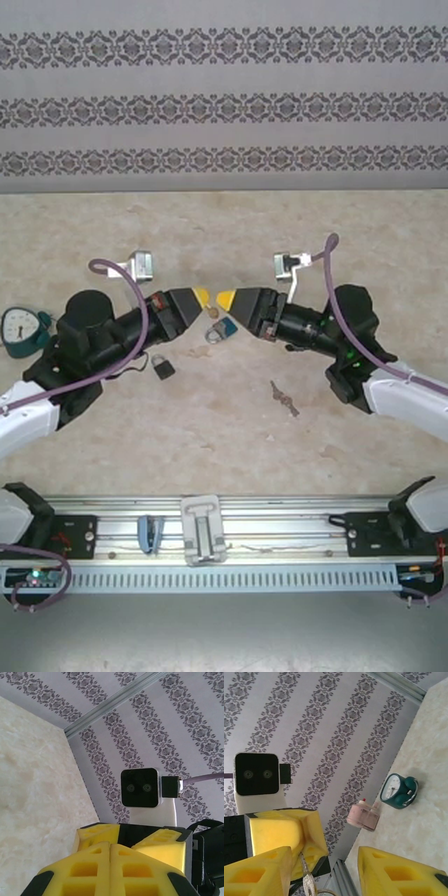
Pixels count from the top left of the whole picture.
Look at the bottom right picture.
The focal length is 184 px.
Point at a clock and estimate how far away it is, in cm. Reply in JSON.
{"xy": [399, 791], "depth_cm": 45.5}
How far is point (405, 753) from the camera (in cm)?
61.1
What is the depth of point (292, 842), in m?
0.105
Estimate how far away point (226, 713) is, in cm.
65.2
